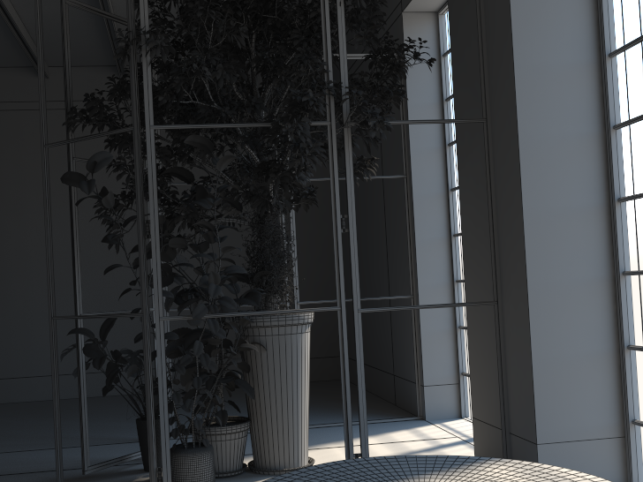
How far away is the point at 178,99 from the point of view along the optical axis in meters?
4.65

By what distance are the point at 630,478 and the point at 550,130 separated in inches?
80.7

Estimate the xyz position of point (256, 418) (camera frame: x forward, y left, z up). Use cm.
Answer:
(538, 45, -123)

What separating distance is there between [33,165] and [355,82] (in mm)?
6024

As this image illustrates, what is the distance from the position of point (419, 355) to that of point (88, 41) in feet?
17.8

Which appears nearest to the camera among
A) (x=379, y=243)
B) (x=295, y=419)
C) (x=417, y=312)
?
(x=295, y=419)

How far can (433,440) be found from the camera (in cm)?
620

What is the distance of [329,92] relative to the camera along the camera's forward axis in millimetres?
4768

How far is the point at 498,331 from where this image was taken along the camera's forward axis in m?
4.86

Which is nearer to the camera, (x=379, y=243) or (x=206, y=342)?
(x=206, y=342)

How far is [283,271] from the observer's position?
5575 millimetres

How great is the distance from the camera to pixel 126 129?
460 centimetres

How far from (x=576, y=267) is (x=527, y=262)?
30 cm

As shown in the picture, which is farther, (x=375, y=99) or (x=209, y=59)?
(x=375, y=99)

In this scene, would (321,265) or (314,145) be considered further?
(321,265)

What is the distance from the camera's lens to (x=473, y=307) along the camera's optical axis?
17.5ft

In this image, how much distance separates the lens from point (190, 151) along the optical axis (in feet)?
16.6

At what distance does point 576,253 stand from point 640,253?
0.34 meters

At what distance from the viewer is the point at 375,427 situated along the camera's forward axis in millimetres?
6894

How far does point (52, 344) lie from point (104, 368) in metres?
5.37

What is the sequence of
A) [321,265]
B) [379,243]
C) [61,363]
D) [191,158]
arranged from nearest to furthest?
[191,158], [379,243], [61,363], [321,265]

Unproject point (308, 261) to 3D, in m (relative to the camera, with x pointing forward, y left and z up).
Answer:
(10.60, 0.18, -0.28)

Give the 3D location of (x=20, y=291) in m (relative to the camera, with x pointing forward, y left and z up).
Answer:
(9.91, 3.87, -0.65)
